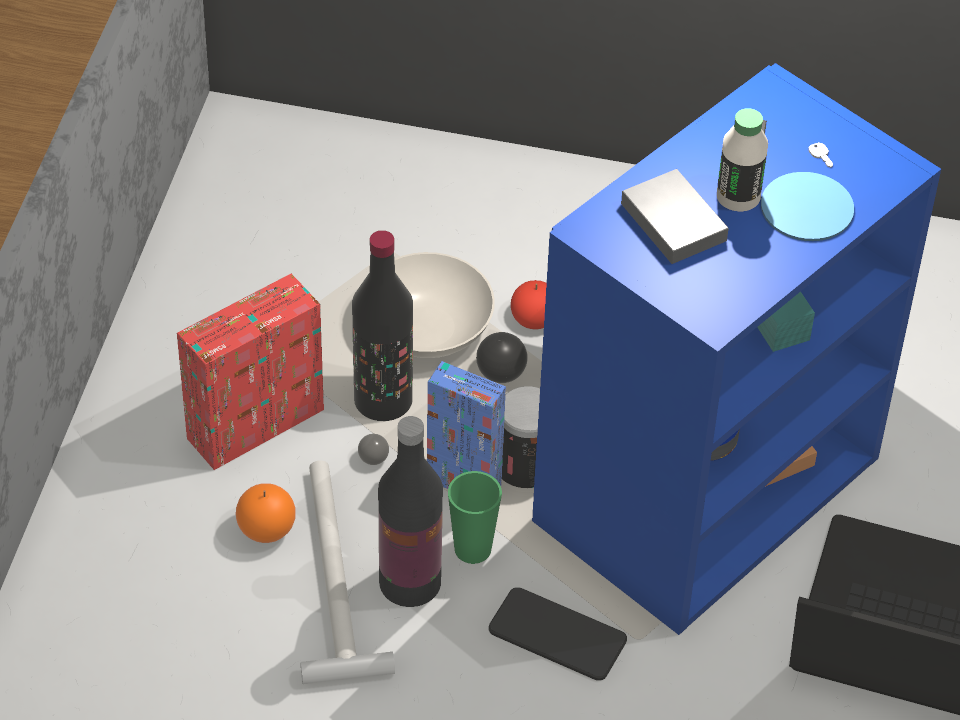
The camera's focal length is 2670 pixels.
1. depth from camera for the box near (251, 370)
[cm]
About 329cm.
2. Tell me how far into the scene pixel (569, 467) sits, measured from the camera. [cm]
Approximately 319cm.
3. In the actual world, the box near (251, 370) is how far from the bottle near (382, 337)? [cm]
Looks like 17cm.
4. Quick check: how far is the key near (820, 153) from the coaster near (807, 206)? [cm]
Close to 9cm.
5. When you look at this picture and think about how far things are from the camera, which would you say is nearer, pixel (439, 308) or the coaster near (807, 206)?
Should be the coaster near (807, 206).
6. Give me the range from the camera to pixel (842, 563). [cm]
Pixel (842, 563) sits about 329cm away.
